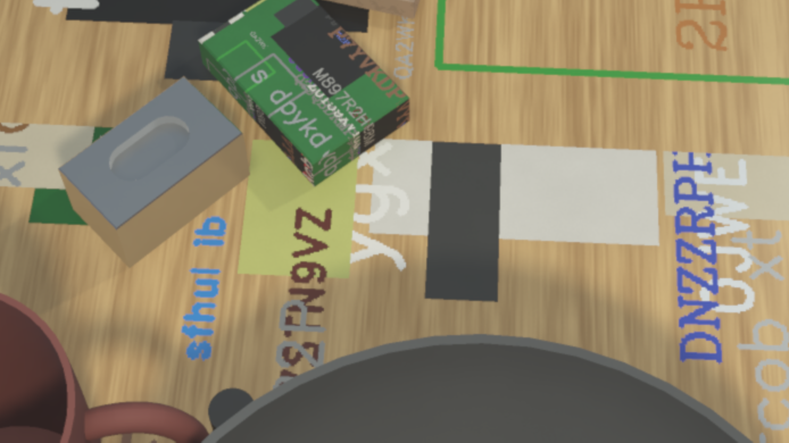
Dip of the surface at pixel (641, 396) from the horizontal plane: 84 degrees
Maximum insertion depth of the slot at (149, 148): 5 millimetres
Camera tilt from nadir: 28 degrees
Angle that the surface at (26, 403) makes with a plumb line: 4 degrees
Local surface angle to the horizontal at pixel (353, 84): 0 degrees
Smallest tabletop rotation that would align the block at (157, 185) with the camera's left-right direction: 43 degrees
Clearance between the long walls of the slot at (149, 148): 18 millimetres
